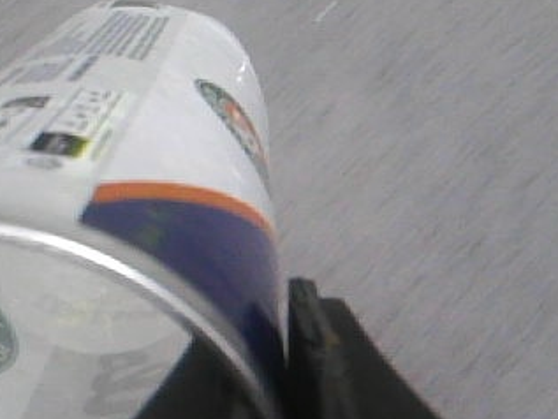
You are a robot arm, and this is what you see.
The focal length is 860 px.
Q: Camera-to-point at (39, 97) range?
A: It's 13.1 cm away.
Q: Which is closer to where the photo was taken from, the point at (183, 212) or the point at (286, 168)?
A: That's the point at (183, 212).
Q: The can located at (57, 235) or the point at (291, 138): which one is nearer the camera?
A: The can located at (57, 235) is nearer.
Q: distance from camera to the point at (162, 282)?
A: Depth: 9.6 cm.
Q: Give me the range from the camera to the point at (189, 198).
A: Estimated at 11.6 cm.
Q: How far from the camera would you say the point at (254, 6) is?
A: Roughly 44.4 cm from the viewpoint.
